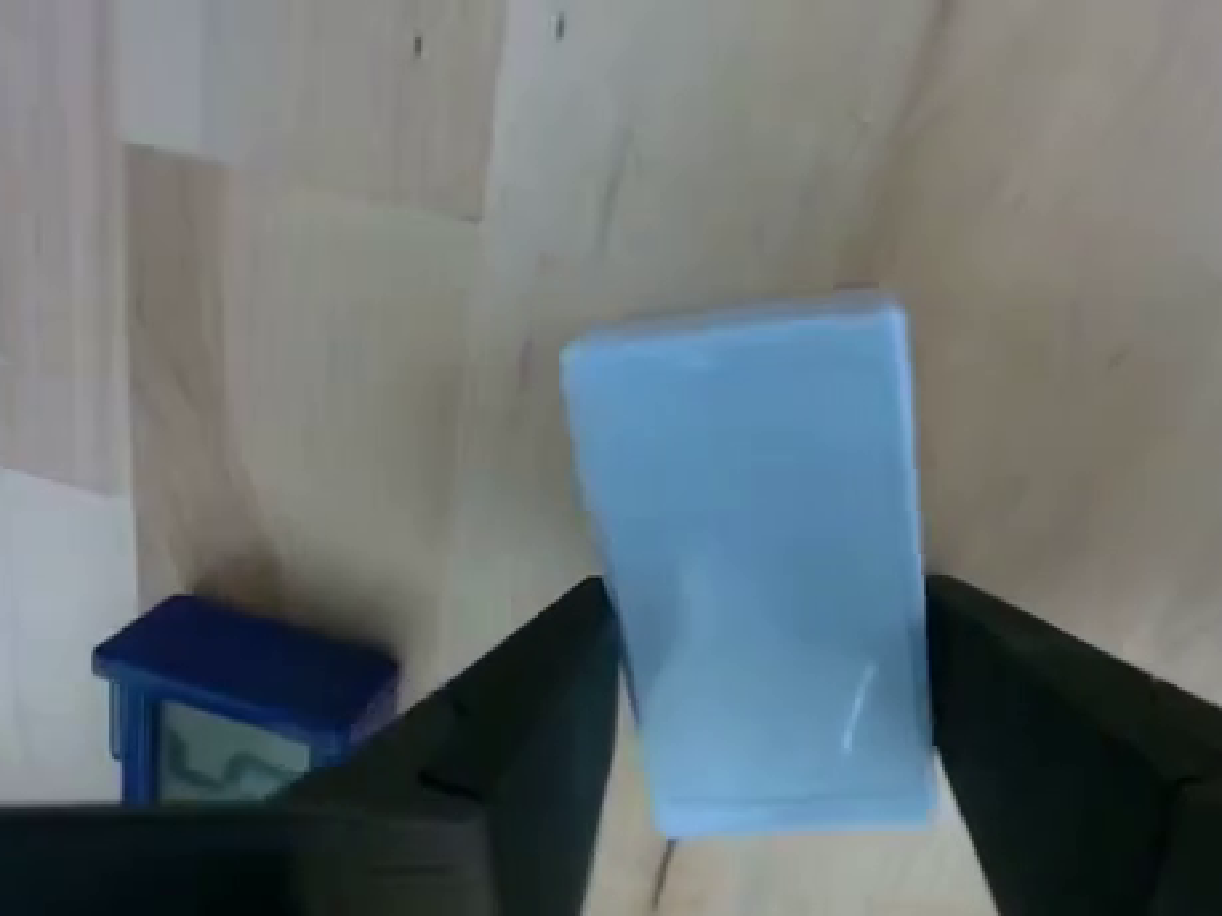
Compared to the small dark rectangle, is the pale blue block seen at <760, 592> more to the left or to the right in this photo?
Right
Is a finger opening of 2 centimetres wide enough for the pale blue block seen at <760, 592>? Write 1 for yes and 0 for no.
0
